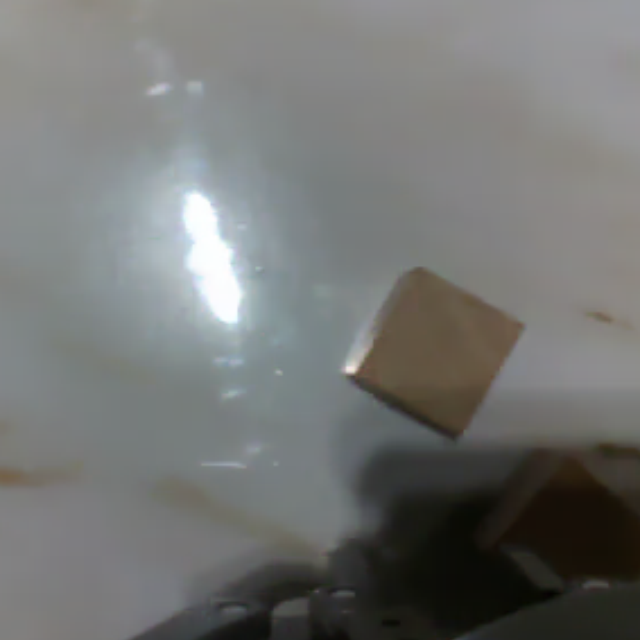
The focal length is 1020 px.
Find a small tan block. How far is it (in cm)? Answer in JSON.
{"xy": [430, 353], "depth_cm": 23.6}
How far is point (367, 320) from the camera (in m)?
0.27
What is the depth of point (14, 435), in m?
0.27
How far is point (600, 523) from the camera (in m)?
0.23
